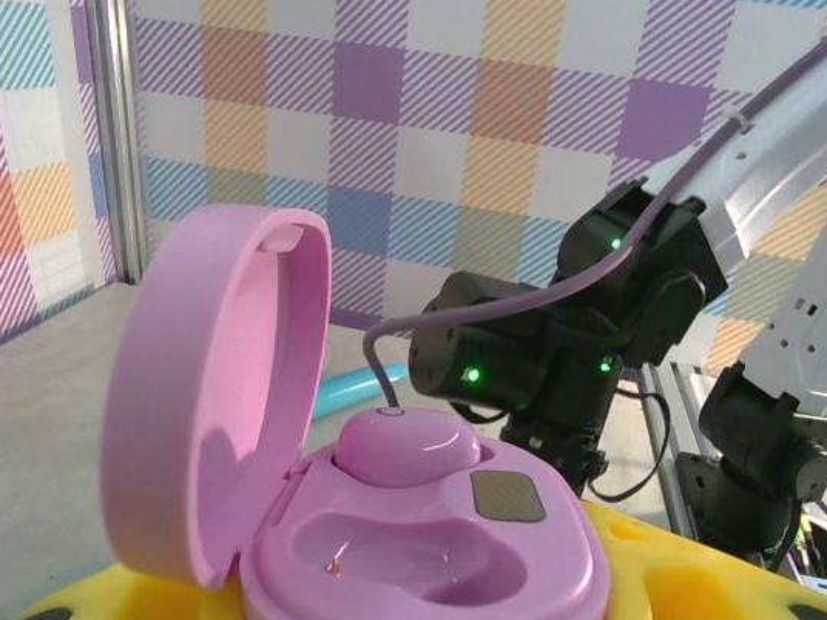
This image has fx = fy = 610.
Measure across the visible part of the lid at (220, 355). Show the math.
True size: about 4.3 cm
Edges: (168, 578), (255, 207)
Apparent size = sqrt((255 - 168)^2 + (578 - 207)^2) = 381 px
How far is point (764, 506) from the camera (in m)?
0.465
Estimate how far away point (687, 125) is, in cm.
68.6
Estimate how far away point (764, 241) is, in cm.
71.5
